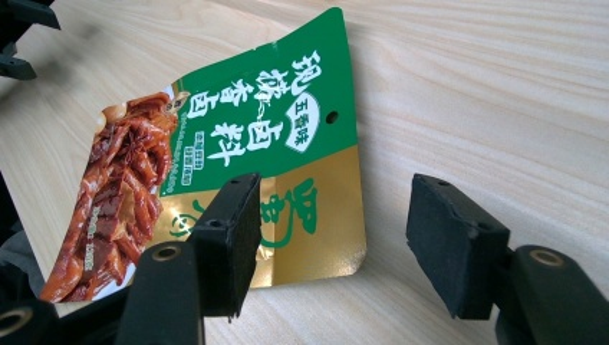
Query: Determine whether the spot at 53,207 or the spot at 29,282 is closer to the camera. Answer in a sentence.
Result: The spot at 53,207 is in front.
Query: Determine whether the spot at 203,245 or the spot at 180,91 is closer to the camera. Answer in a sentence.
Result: The spot at 203,245 is in front.
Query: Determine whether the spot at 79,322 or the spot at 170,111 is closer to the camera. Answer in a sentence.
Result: The spot at 79,322 is in front.
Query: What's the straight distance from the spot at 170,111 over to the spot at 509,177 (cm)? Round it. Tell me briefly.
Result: Roughly 22 cm in a straight line.
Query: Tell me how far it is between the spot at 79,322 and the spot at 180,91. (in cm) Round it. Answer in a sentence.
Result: That's roughly 21 cm.
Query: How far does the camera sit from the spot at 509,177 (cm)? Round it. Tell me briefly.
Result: Around 14 cm.
